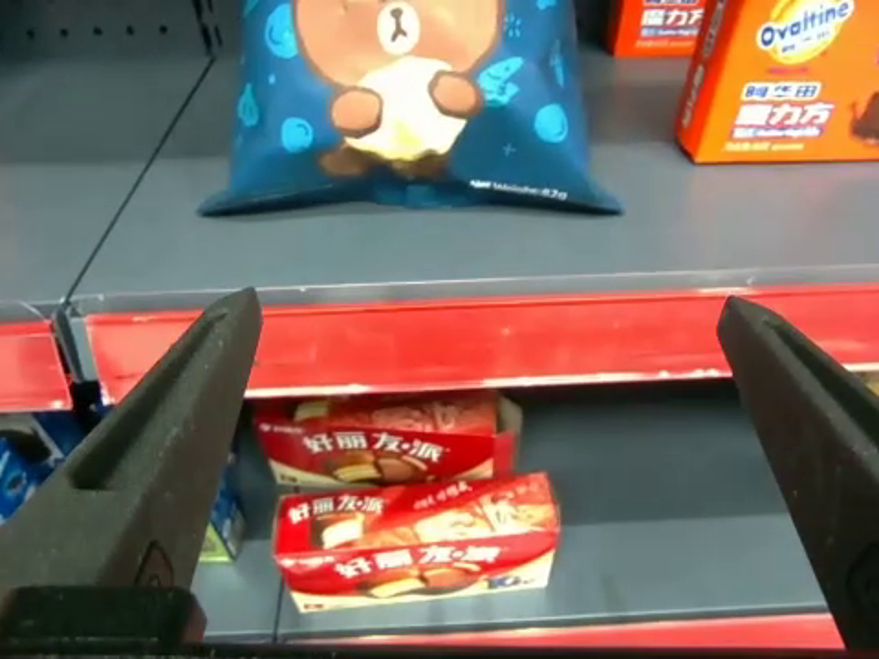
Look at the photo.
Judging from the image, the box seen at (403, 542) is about 0.237 meters long.
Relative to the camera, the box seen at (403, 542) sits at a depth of 0.500 meters.
